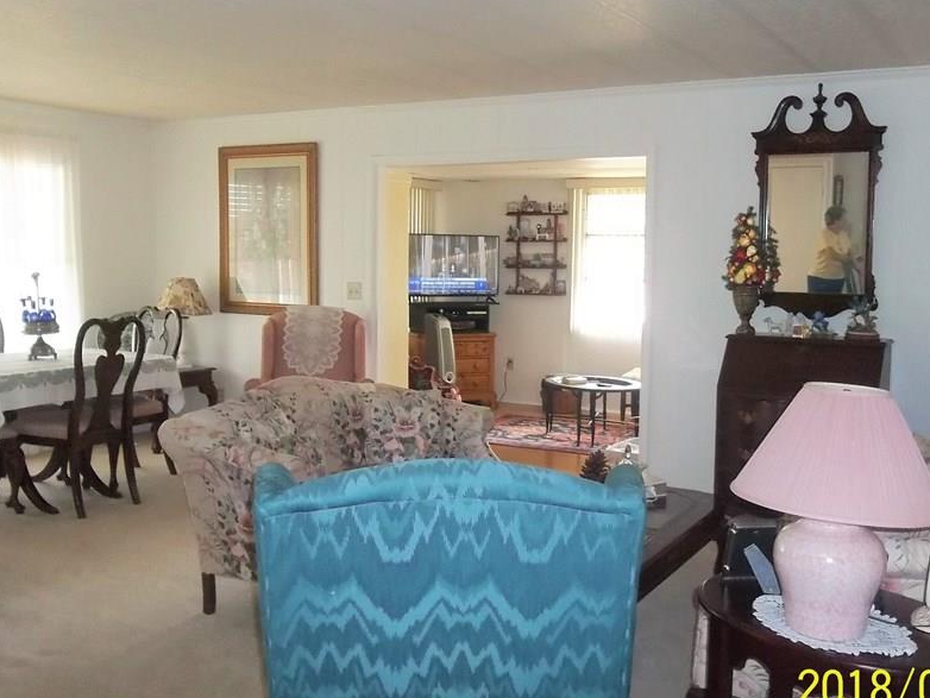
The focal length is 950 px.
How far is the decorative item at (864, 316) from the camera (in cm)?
485.8
